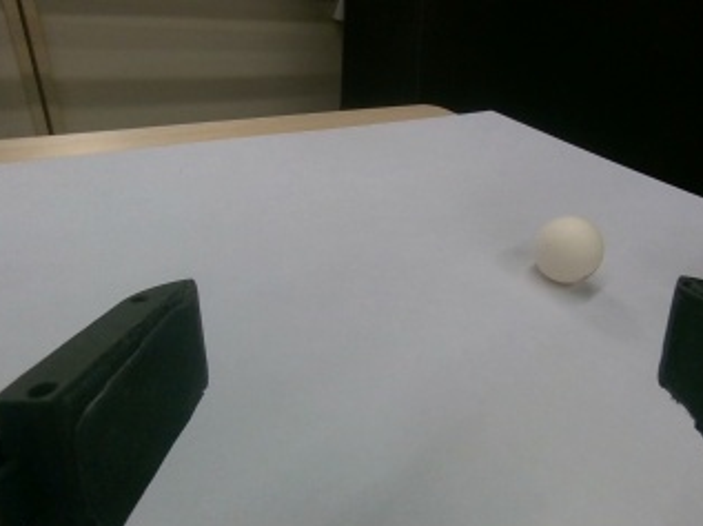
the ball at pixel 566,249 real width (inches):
1.5
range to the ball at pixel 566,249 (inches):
10.7
